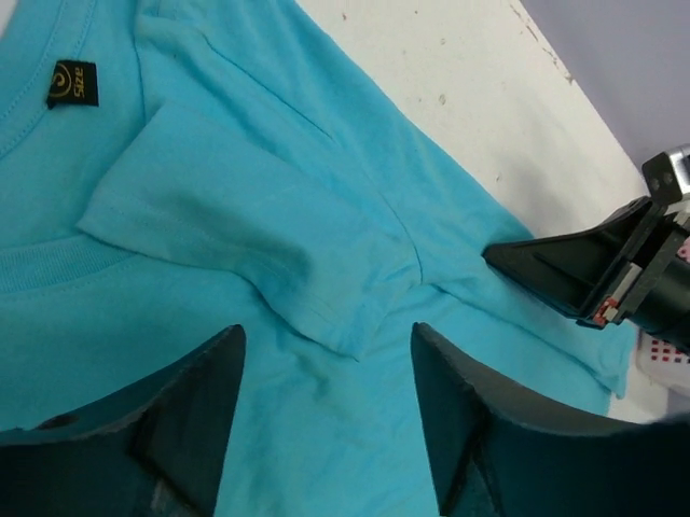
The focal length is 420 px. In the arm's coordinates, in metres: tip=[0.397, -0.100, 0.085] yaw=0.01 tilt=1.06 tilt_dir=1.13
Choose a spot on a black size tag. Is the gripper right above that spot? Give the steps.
Black size tag: pixel (76, 81)
Spot straight below the gripper: (242, 319)
Offset right in the picture ≈ -0.073 m
Offset up in the picture ≈ 0.097 m
Picture right, in the arm's axes = (cos(yaw), sin(yaw)) = (cos(0.01), sin(0.01)) = (1.000, 0.010)
Picture up, in the arm's axes = (-sin(yaw), cos(yaw)) = (-0.010, 1.000)
Move = offset right · picture right + offset up · picture up = -0.073 · (1.000, 0.010) + 0.097 · (-0.010, 1.000) = (-0.074, 0.096) m
New position = tip + move = (0.397, -0.100) + (-0.074, 0.096) = (0.323, -0.004) m
Length of the move = √((-0.074)² + 0.096²) = 0.121 m
Lined up (within 0.02 m)? 0.121 ≥ 0.02, so no
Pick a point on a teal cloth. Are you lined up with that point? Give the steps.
Teal cloth: pixel (243, 183)
Spot straight below the gripper: (242, 319)
Offset right in the picture ≈ -0.005 m
Offset up in the picture ≈ 0.064 m
Picture right, in the arm's axes = (cos(yaw), sin(yaw)) = (cos(0.01), sin(0.01)) = (1.000, 0.010)
Picture up, in the arm's axes = (-sin(yaw), cos(yaw)) = (-0.010, 1.000)
Move = offset right · picture right + offset up · picture up = -0.005 · (1.000, 0.010) + 0.064 · (-0.010, 1.000) = (-0.006, 0.064) m
New position = tip + move = (0.397, -0.100) + (-0.006, 0.064) = (0.391, -0.036) m
Length of the move = √((-0.006)² + 0.064²) = 0.064 m
Lined up (within 0.02 m)? 0.064 ≥ 0.02, so no
